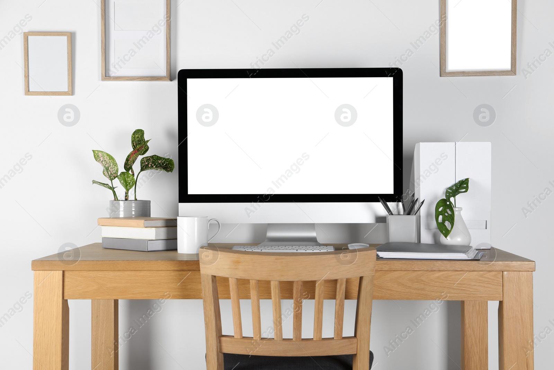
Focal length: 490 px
Width across the white desk organizer at (447, 173), please. (Unit: cm) A rough figure will do. Don't use digits.
Answer: twenty-four centimetres
Check whether the width of the blank white frame insert at (47, 63) is under 8.6 centimetres. Answer yes or no.
Answer: no
Report the longest visible dimension of the gray notebook at (426, 250). (Unit: cm) A rough figure will do. Don't use digits.
Answer: twenty-six centimetres
which is bigger between the keyboard at (285, 248) and the computer monitor at (289, 144)
Answer: the computer monitor
How far are the computer monitor at (289, 144) and the blank white frame insert at (47, 63) from each other, in cm? A rough figure will do. Don't use digits.
Answer: ninety-four centimetres
What depth does the camera see the blank white frame insert at (47, 63) at, in cm? A rough figure will do. Don't use digits.
Answer: one hundred seventy-two centimetres
